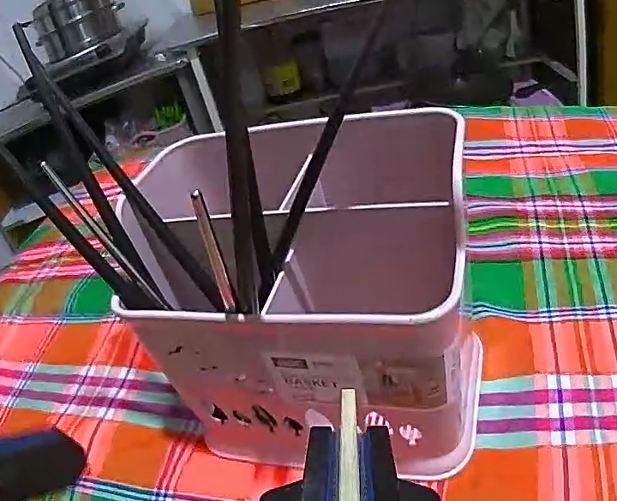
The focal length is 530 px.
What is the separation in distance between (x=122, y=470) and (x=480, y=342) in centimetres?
22.1

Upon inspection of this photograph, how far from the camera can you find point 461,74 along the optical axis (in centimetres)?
144.2

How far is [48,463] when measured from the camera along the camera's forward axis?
13.9cm

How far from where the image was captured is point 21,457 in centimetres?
13.4

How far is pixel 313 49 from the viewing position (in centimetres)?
154.9

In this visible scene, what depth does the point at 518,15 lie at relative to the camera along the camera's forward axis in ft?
4.85

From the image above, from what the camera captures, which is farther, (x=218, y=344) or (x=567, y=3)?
(x=567, y=3)

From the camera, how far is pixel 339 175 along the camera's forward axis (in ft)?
0.82

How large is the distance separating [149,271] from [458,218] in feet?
0.46

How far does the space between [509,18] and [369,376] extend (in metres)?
1.63

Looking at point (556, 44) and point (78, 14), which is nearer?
point (78, 14)

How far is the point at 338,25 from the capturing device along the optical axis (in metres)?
1.51

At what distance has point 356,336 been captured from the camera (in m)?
0.18

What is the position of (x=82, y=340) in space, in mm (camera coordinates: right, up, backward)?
(-174, -65, -375)

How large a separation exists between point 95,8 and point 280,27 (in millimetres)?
553

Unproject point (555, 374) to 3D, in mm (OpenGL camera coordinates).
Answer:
(130, -63, -251)

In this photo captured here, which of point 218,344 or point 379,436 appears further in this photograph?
point 218,344

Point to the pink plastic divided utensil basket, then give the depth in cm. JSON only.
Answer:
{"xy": [347, 371], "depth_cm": 19.6}

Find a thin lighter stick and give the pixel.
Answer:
[210, 251]
